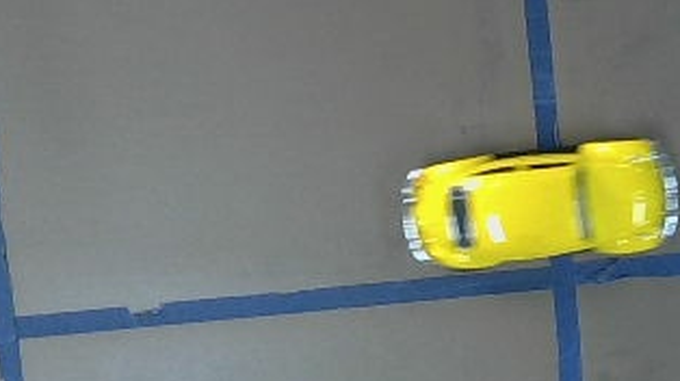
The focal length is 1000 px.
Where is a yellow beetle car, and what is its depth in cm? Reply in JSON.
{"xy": [488, 211], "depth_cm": 40.8}
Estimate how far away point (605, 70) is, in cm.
43.3
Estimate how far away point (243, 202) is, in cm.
43.5
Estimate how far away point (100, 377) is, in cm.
44.0
